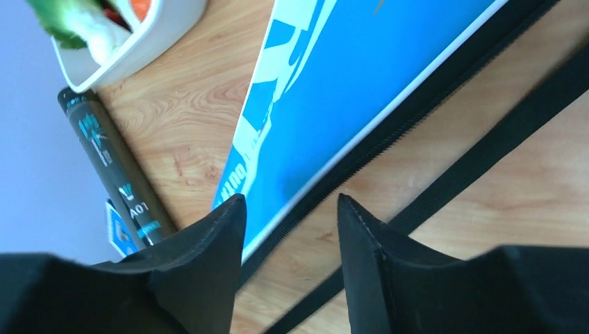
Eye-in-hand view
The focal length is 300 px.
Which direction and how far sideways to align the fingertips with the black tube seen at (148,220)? The left/right gap between the gripper fingers and the black tube seen at (148,220) measures 0.234 m to the left.
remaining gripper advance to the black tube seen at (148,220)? Along the gripper's pointing direction, the black tube seen at (148,220) lies ahead of the fingertips by 0.163 m.
